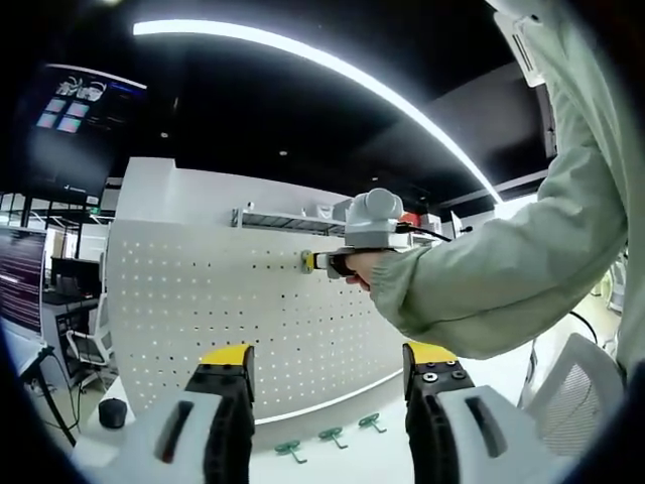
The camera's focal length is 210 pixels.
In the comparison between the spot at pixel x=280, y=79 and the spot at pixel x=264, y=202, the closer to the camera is the spot at pixel x=280, y=79.
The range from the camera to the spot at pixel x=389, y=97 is 1.53 meters.
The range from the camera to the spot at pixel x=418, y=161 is 3.11 meters.
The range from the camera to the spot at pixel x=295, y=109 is 2.02 meters.
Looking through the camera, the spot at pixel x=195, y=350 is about 0.26 meters away.
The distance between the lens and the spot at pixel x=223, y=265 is 0.31 meters.
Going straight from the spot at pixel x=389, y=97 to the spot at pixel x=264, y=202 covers 2.16 meters.
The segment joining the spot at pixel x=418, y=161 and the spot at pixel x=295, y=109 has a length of 2.18 meters.
